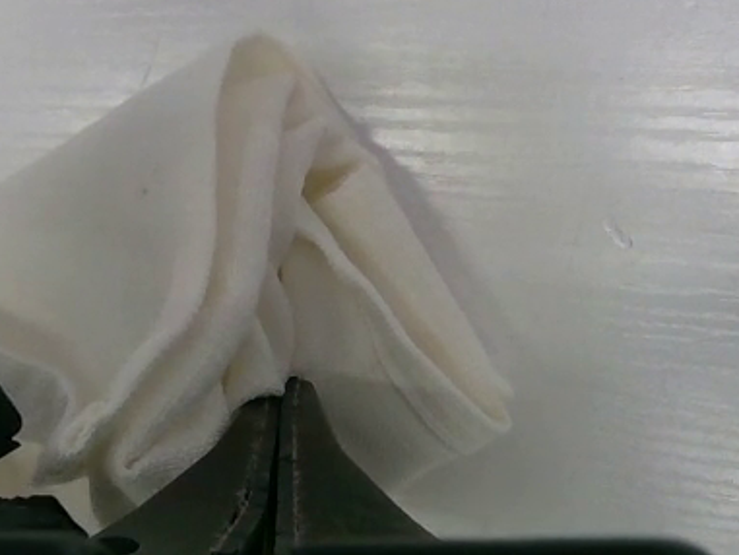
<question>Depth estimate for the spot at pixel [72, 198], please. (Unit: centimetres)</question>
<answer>15.1 centimetres.</answer>
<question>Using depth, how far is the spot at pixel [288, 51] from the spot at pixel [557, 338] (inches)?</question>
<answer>3.1 inches.</answer>
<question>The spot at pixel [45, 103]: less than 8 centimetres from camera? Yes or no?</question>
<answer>No.</answer>
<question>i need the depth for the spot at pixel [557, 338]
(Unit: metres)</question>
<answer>0.154 metres.</answer>
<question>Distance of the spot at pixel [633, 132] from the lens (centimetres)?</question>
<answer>14.6 centimetres.</answer>
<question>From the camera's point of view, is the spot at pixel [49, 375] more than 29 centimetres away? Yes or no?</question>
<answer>No.</answer>
